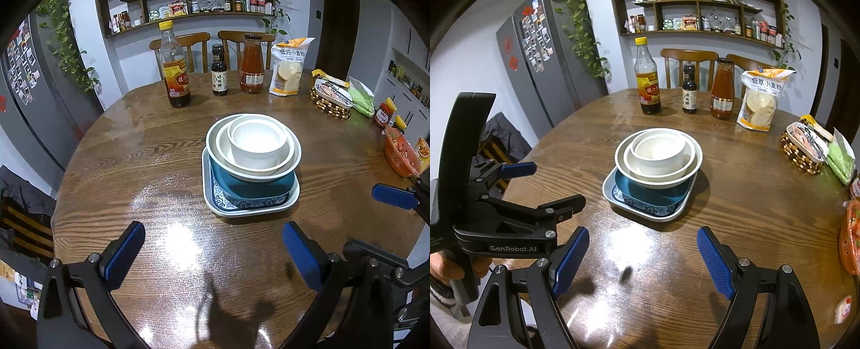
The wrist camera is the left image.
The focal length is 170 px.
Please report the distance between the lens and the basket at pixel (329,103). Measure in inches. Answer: 15.2
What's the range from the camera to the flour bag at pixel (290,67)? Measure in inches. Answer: 14.6
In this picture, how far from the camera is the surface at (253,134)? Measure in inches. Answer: 9.4
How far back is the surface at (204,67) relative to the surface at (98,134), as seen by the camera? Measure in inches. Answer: 26.0
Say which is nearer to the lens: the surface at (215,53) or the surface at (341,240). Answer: surface at (341,240)
